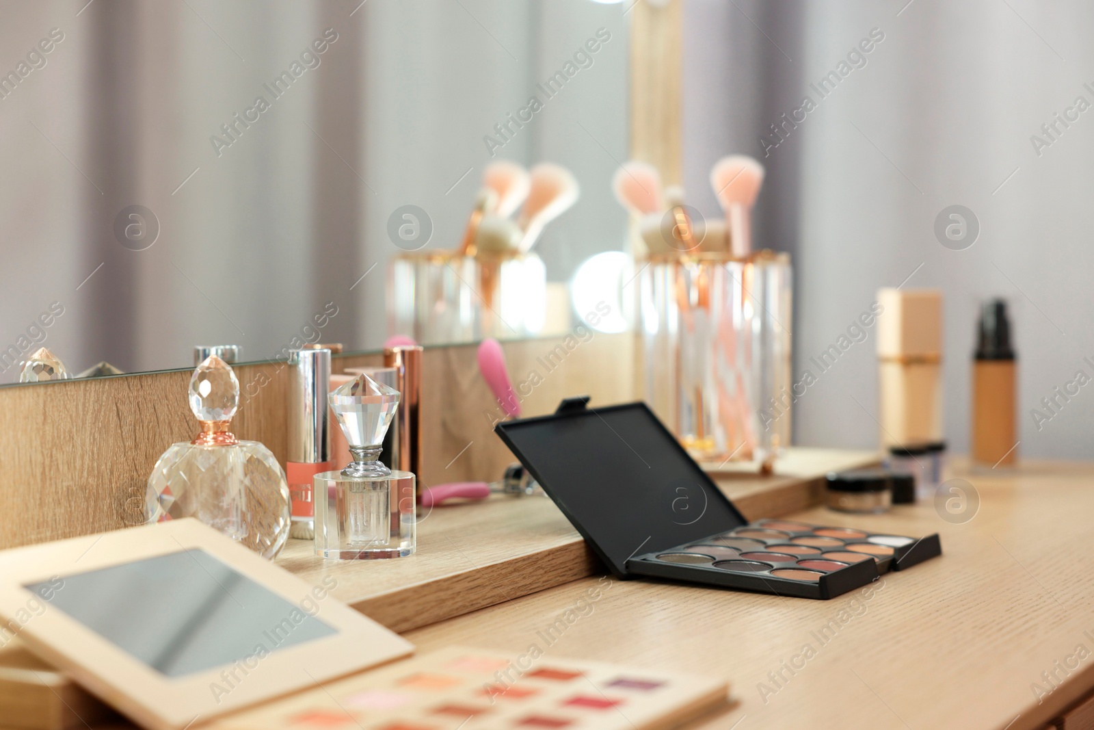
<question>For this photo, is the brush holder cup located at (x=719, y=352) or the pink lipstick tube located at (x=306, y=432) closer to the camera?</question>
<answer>pink lipstick tube</answer>
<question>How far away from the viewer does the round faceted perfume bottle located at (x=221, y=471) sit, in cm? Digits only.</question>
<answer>61.9</answer>
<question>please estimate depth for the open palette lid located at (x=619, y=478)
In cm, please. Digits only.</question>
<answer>72.7</answer>
